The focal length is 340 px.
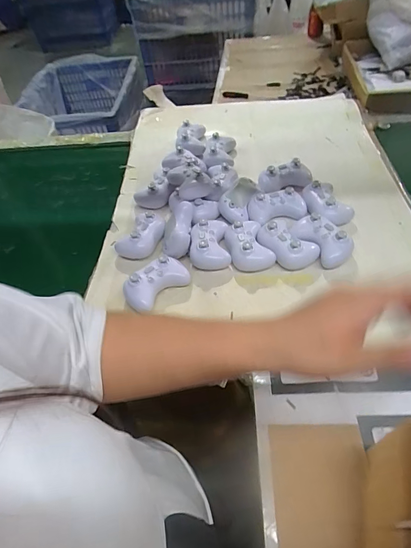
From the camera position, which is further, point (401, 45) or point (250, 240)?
point (401, 45)

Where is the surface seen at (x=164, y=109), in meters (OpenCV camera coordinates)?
(-0.128, -0.508, 1.042)

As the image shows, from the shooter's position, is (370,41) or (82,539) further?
(370,41)

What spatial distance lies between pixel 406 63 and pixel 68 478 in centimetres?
132.2

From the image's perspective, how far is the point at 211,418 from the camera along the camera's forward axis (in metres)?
0.980

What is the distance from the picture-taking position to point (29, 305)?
0.259 meters

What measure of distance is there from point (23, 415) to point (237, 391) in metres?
0.892

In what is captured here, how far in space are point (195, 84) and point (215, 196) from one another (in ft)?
5.675

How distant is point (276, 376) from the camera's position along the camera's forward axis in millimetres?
468

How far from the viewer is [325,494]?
0.403 metres

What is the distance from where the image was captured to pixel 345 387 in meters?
0.455

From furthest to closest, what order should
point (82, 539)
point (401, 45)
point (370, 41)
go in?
point (370, 41) > point (401, 45) > point (82, 539)

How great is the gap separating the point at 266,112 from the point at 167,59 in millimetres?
1250

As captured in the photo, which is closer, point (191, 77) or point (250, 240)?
point (250, 240)

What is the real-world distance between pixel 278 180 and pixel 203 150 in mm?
222

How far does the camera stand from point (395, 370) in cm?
45.7

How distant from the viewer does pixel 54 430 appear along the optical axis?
0.528 feet

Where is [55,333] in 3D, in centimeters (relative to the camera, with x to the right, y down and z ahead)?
(-11.5, 4.6, 25.9)

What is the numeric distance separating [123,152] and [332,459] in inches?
34.16

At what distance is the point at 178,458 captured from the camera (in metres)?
0.490

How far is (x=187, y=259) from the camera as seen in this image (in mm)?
637

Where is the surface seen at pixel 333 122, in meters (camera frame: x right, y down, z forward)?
(0.351, -0.416, 0.925)

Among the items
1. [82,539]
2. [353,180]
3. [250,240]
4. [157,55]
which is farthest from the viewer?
[157,55]
